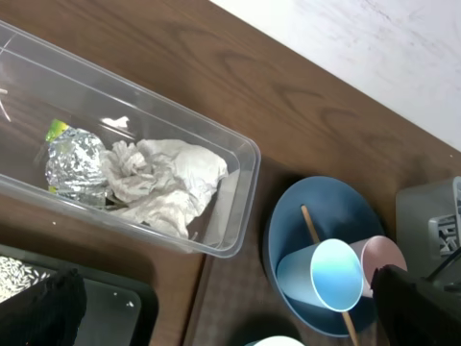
1. Fingertips to the pink cup: how far?
Estimated at 351 mm.
2. The white tissue is on the left or the right of the end effector?
Should be left.
3. fingertips to the foil wrapper under 500 mm?
Yes
4. Does the TCP fall short of the white tissue after 200 mm along its heading?
Yes
